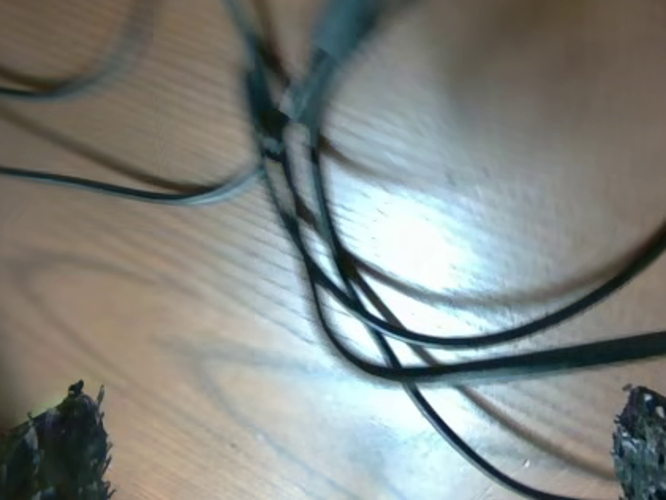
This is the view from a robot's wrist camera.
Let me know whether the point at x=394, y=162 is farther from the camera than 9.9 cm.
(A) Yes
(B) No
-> (A) Yes
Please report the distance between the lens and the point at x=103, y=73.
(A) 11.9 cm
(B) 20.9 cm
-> (B) 20.9 cm
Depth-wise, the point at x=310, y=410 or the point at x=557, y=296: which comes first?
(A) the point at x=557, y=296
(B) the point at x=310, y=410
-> (A) the point at x=557, y=296
